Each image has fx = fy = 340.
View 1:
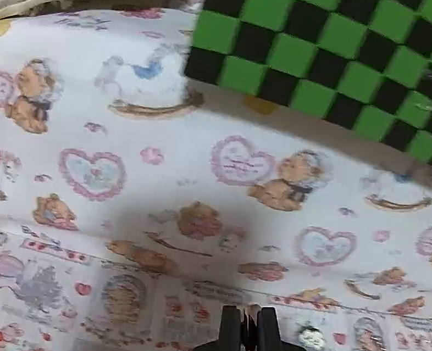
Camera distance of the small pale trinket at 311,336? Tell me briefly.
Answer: Looks like 19.9 cm.
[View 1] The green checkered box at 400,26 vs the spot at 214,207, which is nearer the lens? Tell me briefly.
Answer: The green checkered box at 400,26.
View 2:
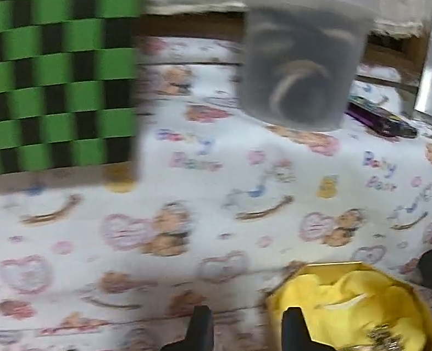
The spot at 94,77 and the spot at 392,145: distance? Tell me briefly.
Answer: Somewhere around 19.8 cm.
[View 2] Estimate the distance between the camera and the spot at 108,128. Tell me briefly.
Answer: 14.3 cm or so.
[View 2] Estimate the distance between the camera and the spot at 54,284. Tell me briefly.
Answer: 19.2 cm from the camera.
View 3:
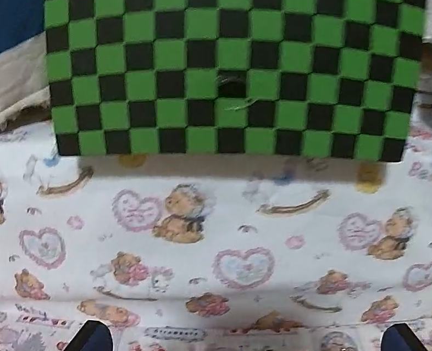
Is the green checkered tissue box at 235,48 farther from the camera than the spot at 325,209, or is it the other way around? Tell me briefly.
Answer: the spot at 325,209
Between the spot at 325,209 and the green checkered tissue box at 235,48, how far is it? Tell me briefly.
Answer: It comes to 10.4 cm.
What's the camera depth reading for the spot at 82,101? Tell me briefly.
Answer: Roughly 14.6 cm.
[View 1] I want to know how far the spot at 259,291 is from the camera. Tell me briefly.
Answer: 21.7 cm or so.
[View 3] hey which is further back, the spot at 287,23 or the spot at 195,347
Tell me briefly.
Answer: It would be the spot at 195,347.
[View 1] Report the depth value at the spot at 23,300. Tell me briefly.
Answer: 16.8 cm from the camera.
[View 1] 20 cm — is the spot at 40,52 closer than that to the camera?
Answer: yes
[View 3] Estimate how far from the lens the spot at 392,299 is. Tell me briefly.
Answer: Roughly 21.2 cm from the viewpoint.
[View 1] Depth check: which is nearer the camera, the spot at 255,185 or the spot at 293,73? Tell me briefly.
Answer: The spot at 293,73 is closest.
